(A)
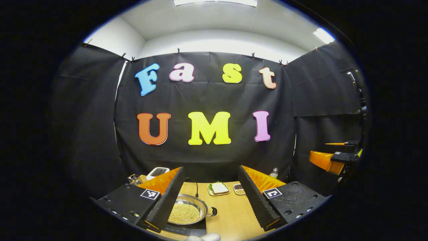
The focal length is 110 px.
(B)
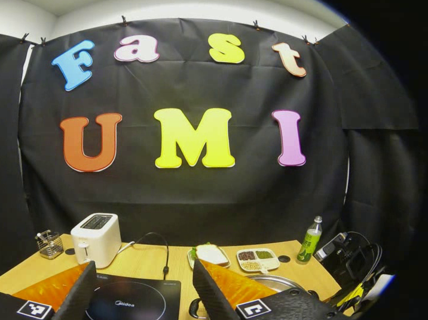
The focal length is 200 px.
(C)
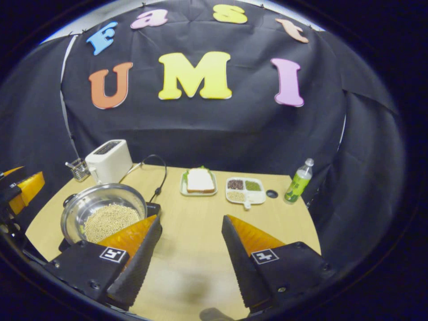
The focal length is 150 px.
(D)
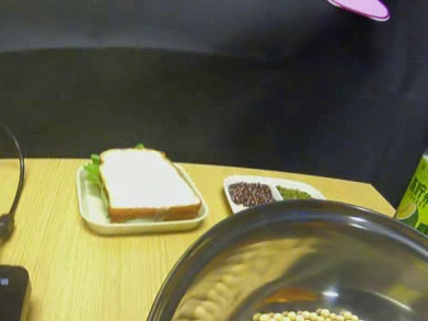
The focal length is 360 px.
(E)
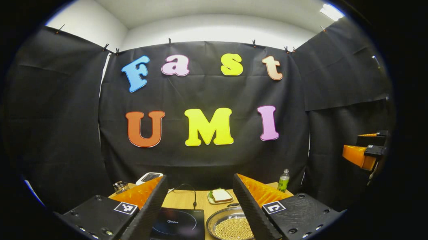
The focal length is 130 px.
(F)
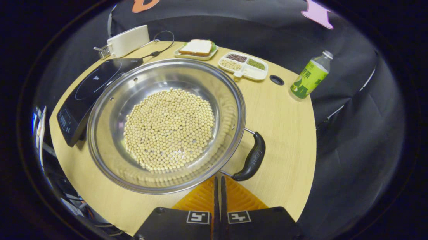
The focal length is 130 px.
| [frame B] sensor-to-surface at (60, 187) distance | 63.5 centimeters |
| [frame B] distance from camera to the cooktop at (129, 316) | 23.8 centimeters |
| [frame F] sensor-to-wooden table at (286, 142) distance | 23.9 centimeters |
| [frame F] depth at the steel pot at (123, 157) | 16.5 centimeters |
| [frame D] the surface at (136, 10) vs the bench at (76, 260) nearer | The bench at (76, 260) |
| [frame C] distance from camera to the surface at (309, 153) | 75.8 centimeters |
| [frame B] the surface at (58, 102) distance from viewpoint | 65.2 centimeters |
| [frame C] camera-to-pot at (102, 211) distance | 32.1 centimeters |
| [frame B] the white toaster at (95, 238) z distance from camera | 42.3 centimeters |
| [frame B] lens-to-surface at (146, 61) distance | 77.7 centimeters |
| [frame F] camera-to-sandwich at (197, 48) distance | 38.5 centimeters |
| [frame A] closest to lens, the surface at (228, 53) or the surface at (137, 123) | The surface at (137, 123) |
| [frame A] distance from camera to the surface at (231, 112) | 86.4 centimeters |
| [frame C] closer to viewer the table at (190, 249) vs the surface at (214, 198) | The table at (190, 249) |
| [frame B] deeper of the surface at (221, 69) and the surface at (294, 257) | The surface at (221, 69) |
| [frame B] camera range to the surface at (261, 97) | 86.9 centimeters |
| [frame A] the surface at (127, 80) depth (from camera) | 70.7 centimeters |
